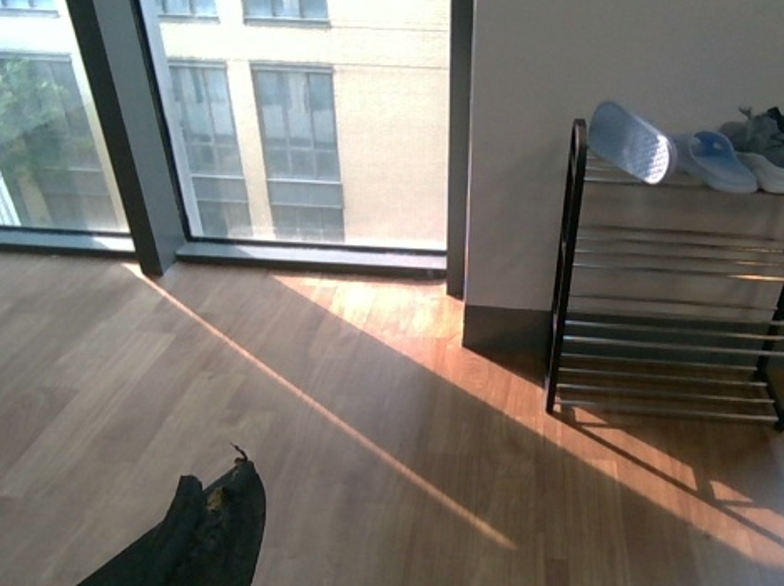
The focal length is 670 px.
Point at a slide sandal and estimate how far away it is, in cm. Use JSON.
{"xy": [706, 152], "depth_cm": 100.7}
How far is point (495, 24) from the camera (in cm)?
111.0
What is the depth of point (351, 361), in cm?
142.0
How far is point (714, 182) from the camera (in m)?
1.012
